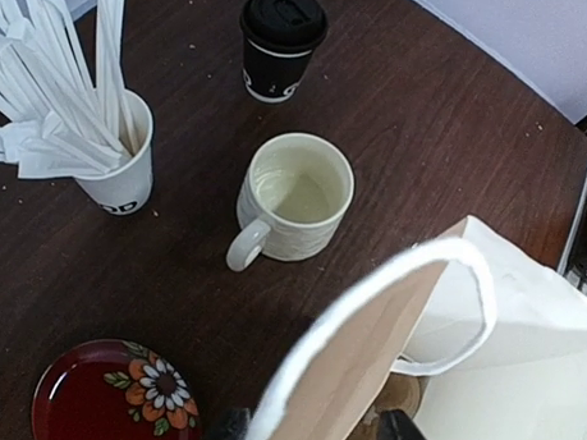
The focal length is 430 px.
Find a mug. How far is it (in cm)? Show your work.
Location: (294, 198)
Opposite edges: (275, 258), (315, 137)
Apparent size = sqrt((315 - 275)^2 + (258 - 137)^2) = 127 px
Real size ≈ 12.0 cm
Depth = focal length * real size / apparent size = 430 * 12.0 / 127 = 40.6 cm
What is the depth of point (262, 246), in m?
0.40
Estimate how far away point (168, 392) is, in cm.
34.1
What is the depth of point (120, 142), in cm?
35.4
